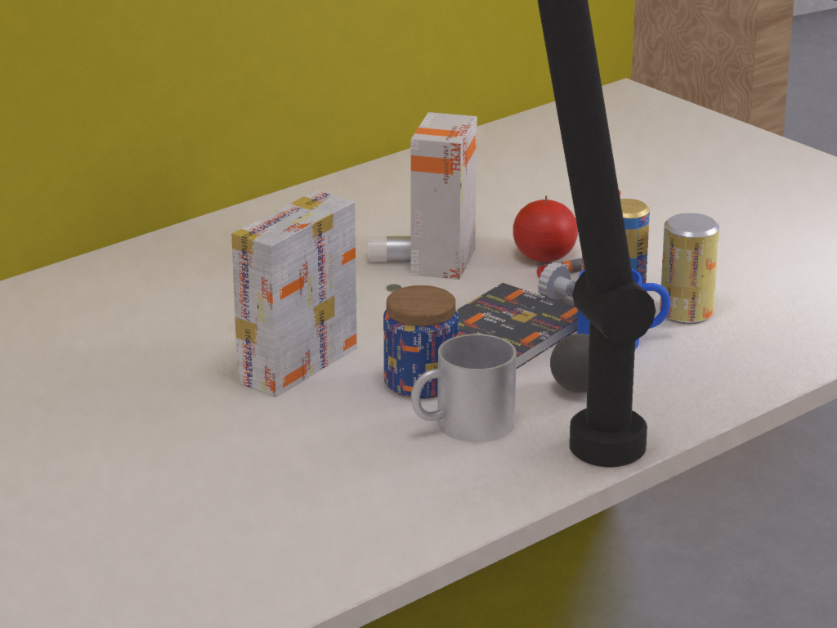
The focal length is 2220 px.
The Euclidean distance from the ball seen at x=571, y=362 to the box seen at x=294, y=292 measures 0.32 m.
The Euclidean distance from the mug seen at x=472, y=388 to the jar seen at x=416, y=336 measures 0.11 m.
The Euclidean distance from the surface at x=628, y=320 to the surface at x=455, y=212 measures 0.50 m.
The Euclidean distance from the surface at x=556, y=325 to the surface at x=254, y=311 measures 0.38 m.
The Euclidean distance from the surface at x=316, y=242 to the surface at x=106, y=280 measures 0.41 m.
The camera is separated from the box seen at x=294, y=292 by 2.51 m.
The depth of the jar seen at x=416, y=336 is 2.49 m.
